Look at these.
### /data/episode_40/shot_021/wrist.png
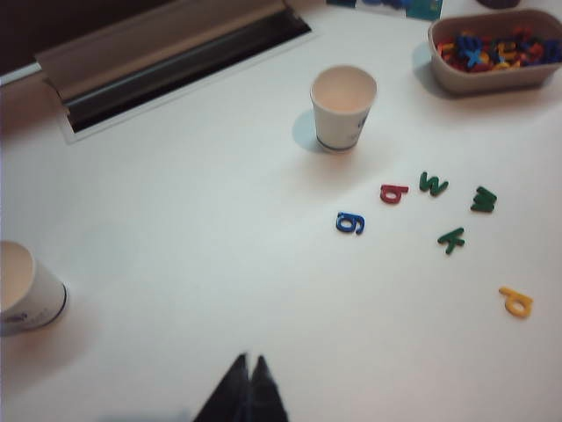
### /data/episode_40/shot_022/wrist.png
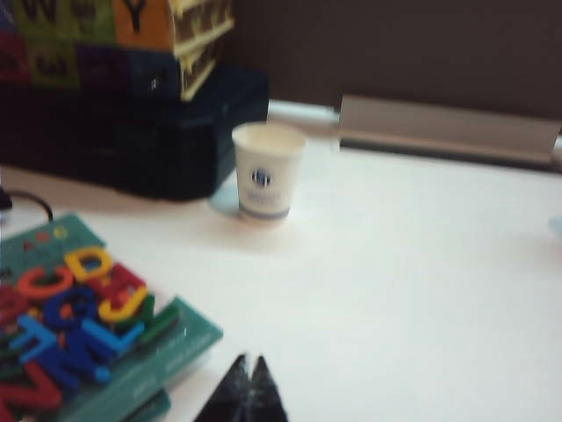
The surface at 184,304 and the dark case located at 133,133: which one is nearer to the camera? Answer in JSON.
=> {"result": "surface at 184,304"}
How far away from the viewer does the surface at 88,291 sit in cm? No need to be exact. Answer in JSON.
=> {"result_cm": 26}
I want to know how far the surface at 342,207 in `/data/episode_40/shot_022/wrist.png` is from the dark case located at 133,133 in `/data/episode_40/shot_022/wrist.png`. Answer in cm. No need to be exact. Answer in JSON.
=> {"result_cm": 24}
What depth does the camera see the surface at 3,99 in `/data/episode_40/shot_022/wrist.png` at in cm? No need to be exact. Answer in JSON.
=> {"result_cm": 41}
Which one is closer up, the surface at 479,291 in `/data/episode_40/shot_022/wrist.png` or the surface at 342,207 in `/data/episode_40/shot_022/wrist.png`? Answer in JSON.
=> {"result": "surface at 479,291 in `/data/episode_40/shot_022/wrist.png`"}
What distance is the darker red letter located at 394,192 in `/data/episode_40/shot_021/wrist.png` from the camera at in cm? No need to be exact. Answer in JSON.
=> {"result_cm": 47}
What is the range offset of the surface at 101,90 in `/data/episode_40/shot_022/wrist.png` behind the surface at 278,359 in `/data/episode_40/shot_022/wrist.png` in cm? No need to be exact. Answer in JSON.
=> {"result_cm": 15}
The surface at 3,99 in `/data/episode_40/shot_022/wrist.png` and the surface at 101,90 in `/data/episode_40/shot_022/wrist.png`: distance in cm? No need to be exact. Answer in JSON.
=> {"result_cm": 10}
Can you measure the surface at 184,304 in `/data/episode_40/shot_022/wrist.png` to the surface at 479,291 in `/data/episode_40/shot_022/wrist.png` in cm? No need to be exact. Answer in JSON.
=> {"result_cm": 26}
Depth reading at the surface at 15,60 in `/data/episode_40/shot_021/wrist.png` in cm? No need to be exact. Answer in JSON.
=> {"result_cm": 54}
